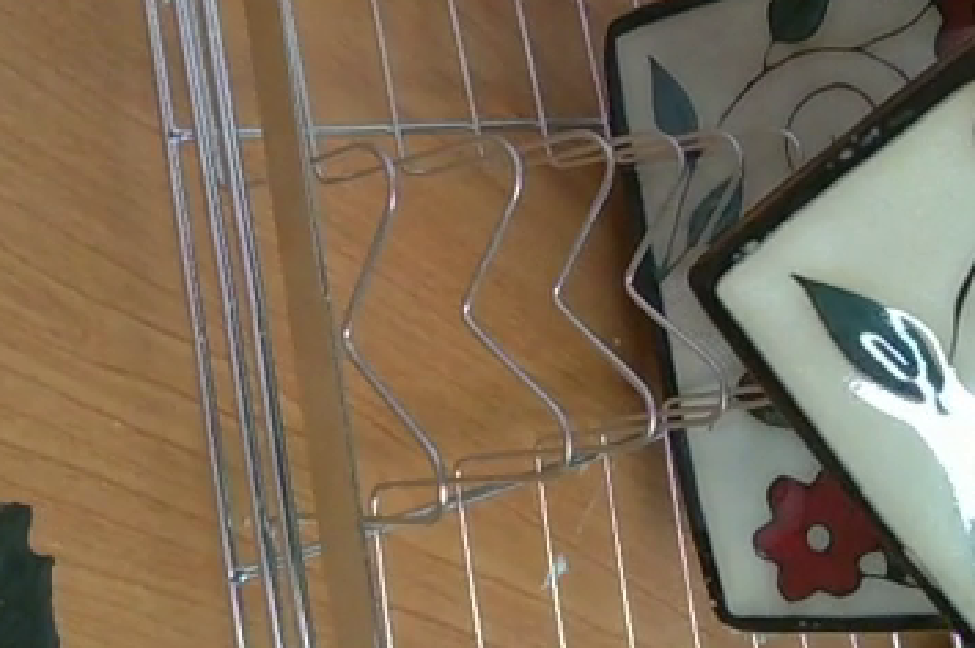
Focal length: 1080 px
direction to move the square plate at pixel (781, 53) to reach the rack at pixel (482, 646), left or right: left
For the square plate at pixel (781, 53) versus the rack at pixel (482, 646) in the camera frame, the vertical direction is up.
